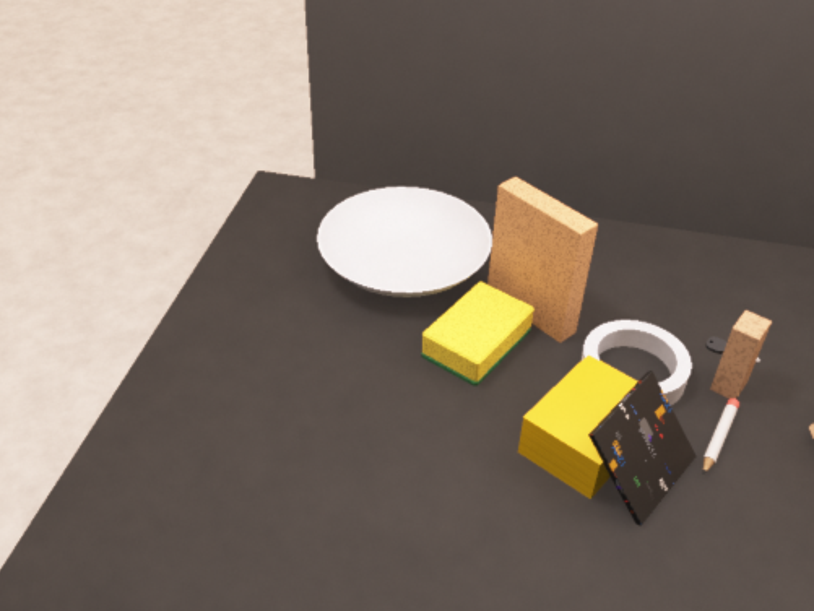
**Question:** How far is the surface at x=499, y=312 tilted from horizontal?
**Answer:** Approx. 0°

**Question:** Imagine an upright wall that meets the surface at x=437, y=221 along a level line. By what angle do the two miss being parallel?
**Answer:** Approx. 52°

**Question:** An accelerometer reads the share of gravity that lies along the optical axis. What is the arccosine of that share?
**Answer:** Approx. 49°

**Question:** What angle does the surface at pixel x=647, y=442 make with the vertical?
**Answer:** Approx. 42°

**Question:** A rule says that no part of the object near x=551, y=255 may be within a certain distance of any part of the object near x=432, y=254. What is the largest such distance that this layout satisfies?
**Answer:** Approx. 0.6 cm

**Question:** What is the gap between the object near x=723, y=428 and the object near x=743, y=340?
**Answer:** Approx. 0.6 cm

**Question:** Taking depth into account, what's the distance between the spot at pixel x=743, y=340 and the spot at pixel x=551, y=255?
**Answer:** Approx. 18.9 cm

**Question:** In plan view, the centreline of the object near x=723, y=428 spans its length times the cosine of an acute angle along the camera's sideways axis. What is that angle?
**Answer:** Approx. 59°

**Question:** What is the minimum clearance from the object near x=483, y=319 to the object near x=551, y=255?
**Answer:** Approx. 0.9 cm

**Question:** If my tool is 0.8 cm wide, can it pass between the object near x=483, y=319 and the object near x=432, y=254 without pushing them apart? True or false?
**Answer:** True

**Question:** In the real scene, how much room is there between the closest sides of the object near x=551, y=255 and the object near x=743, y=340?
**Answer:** Approx. 14.1 cm

